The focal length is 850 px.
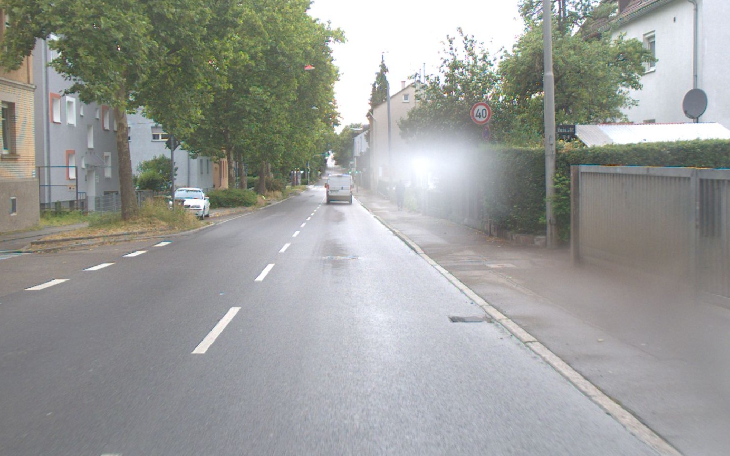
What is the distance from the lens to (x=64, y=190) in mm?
44699

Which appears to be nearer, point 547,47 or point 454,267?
point 454,267

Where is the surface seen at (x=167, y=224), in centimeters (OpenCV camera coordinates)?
(-617, -10, 2669)

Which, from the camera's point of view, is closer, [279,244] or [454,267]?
[454,267]

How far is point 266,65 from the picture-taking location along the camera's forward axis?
4870 centimetres

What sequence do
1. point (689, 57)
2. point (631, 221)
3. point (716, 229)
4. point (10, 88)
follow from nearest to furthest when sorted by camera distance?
point (716, 229), point (631, 221), point (689, 57), point (10, 88)

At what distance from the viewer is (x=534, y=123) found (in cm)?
2653

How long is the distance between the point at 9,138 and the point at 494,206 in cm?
1833

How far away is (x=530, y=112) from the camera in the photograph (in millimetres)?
26865

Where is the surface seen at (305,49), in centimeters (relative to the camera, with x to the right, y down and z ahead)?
(-351, -1006, 4992)

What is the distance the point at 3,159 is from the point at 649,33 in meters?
23.0

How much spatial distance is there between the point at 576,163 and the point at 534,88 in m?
8.67

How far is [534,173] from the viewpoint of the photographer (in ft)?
64.9

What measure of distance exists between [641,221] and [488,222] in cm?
1263

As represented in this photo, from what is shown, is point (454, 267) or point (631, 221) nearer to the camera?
point (631, 221)

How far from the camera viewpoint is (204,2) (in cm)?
2938

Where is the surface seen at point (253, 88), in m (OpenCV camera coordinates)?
(-6.33, -7.57, 48.37)

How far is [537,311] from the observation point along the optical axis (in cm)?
1052

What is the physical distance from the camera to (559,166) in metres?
19.2

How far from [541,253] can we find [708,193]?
8.04m

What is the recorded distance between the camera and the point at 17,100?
30734 millimetres

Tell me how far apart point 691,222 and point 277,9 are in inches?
1645

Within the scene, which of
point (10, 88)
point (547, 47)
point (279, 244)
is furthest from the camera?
point (10, 88)
